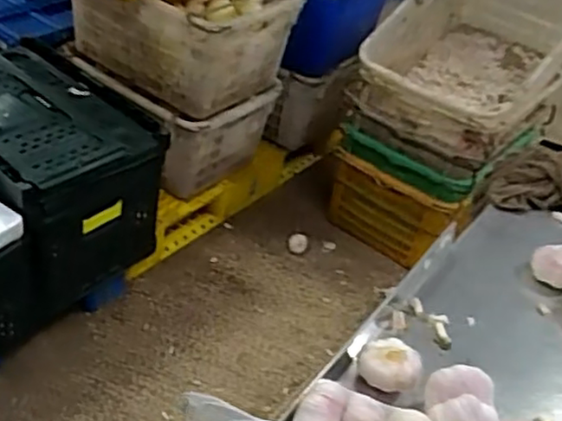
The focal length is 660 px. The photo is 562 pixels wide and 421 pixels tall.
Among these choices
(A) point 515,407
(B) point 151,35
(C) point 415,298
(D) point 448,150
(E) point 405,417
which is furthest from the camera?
(D) point 448,150

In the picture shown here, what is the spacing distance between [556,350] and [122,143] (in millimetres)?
981

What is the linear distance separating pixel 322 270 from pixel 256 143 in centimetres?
45.0

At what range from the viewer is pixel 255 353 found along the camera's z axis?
178.6 centimetres

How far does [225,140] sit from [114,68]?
0.38 m

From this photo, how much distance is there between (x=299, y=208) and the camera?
2.23m

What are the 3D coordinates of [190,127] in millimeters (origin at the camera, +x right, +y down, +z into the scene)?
(-242, -221, 1755)

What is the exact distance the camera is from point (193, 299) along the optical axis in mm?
1887

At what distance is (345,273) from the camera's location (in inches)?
81.41

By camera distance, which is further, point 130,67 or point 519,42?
point 519,42

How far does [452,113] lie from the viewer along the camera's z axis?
1.80 meters

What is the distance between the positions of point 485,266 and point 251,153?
1349 mm

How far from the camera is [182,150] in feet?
6.00

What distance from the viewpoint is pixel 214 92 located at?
1.68 meters

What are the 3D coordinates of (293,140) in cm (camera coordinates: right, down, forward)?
(3.7, -23.4, 226.2)

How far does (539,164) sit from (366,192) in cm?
104.2

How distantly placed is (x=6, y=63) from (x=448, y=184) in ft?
4.01

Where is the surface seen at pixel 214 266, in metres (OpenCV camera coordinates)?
(-0.205, 0.172, 1.999)

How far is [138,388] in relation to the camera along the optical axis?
1.60 meters

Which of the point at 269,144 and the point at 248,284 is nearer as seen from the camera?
the point at 248,284

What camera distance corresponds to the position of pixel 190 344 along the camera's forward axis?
1.78 m

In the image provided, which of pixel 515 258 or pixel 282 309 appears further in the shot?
pixel 282 309

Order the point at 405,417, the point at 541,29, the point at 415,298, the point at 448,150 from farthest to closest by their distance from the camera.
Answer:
the point at 541,29, the point at 448,150, the point at 415,298, the point at 405,417
